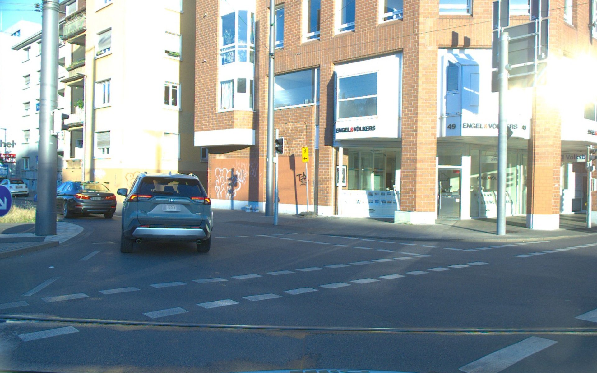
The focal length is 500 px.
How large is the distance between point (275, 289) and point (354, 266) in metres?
2.59

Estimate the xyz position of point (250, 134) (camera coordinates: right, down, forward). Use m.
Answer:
(-2.68, -2.36, 25.55)

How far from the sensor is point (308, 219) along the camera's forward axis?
67.7ft

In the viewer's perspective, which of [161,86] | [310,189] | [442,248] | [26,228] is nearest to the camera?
[442,248]

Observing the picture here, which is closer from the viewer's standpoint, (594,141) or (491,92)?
(491,92)

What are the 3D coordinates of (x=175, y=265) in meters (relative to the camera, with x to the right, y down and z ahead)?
(-2.32, 1.42, 9.10)

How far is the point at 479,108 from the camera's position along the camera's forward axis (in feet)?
61.0

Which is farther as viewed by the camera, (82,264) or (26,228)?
(26,228)

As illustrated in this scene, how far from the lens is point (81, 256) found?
960 centimetres

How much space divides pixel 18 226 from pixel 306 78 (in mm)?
15190

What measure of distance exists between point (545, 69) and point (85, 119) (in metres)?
30.4

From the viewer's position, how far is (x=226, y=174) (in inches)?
1079

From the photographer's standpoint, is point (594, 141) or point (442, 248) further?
point (594, 141)

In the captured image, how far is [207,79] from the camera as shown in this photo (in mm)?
27017

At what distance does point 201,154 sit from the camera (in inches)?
1446

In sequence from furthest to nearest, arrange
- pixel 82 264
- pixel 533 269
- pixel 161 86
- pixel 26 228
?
pixel 161 86, pixel 26 228, pixel 533 269, pixel 82 264

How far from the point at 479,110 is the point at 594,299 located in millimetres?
12806

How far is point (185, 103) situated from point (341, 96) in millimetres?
17718

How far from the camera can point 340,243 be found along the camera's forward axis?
13.4 meters

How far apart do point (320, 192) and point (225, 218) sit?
14.3ft

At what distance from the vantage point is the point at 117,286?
23.1 ft

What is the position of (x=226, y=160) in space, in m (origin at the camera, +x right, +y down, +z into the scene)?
(-4.21, -1.18, 27.46)

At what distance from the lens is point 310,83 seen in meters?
27.2
